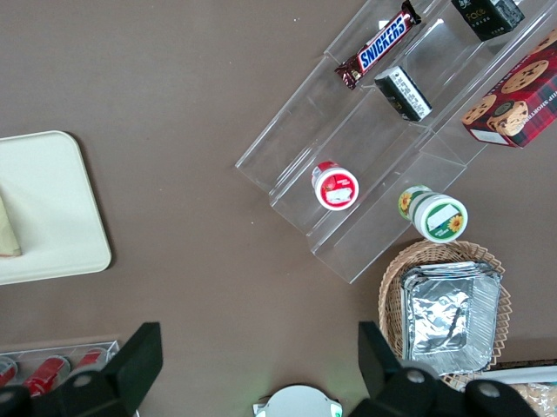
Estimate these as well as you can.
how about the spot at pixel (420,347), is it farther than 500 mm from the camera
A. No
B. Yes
B. Yes

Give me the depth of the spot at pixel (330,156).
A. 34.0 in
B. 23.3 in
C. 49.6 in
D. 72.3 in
B. 23.3 in

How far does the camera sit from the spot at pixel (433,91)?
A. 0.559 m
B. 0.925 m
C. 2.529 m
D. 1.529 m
A. 0.559 m

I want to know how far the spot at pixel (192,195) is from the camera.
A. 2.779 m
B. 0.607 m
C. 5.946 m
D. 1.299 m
B. 0.607 m

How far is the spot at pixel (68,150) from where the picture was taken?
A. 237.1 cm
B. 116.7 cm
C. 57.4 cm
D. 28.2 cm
C. 57.4 cm

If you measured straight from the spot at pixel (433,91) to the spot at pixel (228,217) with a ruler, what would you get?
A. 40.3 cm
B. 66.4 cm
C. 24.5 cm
A. 40.3 cm

